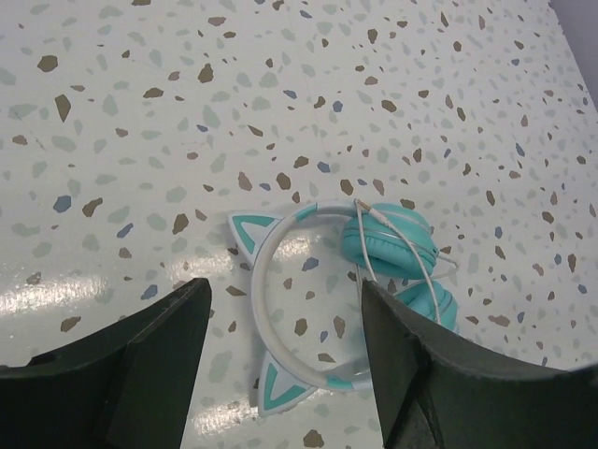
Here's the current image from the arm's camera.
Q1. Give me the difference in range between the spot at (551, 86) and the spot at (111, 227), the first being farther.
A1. About 258mm

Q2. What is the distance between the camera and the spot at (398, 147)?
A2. About 436mm

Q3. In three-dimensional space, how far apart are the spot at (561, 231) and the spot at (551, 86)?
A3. About 244mm

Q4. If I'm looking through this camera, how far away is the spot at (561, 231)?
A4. About 492mm

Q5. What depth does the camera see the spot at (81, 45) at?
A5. About 343mm

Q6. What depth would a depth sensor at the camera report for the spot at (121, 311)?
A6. About 298mm

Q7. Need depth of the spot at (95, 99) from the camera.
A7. About 334mm

